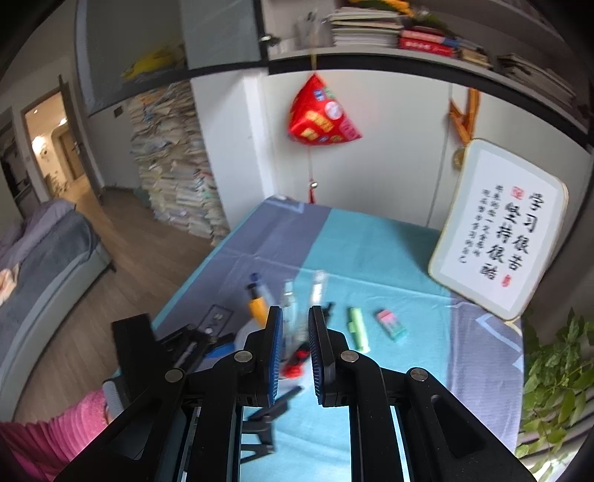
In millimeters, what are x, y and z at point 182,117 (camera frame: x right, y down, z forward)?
(-488, -589, 775)

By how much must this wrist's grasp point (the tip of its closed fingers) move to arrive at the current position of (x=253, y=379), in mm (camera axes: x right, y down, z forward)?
(-15, 6, -62)

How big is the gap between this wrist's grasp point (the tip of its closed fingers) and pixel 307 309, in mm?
193

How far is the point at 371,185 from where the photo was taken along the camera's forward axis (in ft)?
2.029

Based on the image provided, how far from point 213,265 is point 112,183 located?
10.799 feet

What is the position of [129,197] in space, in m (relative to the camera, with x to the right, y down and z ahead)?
(-1.852, -0.624, 2.011)

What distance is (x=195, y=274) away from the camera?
384 mm

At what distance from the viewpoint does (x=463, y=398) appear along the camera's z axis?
0.602ft

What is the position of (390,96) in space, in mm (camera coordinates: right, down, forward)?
(232, -381, 425)

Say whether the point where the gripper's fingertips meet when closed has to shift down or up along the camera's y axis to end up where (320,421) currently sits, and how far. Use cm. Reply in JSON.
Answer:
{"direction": "down", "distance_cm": 15.1}

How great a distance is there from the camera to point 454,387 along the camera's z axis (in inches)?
7.79

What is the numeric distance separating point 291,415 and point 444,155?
0.630 metres

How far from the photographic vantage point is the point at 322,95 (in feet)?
1.450

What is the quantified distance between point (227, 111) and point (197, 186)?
1.806ft

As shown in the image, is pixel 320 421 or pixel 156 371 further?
pixel 320 421

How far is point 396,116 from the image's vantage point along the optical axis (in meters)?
0.454

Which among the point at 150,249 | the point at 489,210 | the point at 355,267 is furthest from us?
the point at 150,249

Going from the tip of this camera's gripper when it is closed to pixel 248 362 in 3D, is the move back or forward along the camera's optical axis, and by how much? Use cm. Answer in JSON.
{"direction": "back", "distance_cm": 5.8}

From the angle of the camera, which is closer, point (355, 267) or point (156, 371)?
point (156, 371)

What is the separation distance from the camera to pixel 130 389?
7.5cm

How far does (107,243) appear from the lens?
56.21 inches

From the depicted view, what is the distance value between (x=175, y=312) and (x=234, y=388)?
1.065ft

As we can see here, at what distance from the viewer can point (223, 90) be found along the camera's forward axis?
0.536m

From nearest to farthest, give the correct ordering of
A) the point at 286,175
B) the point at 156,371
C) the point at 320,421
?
1. the point at 156,371
2. the point at 320,421
3. the point at 286,175

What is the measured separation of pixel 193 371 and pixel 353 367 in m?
0.167

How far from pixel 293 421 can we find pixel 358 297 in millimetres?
195

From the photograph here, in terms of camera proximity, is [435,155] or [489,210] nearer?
[489,210]
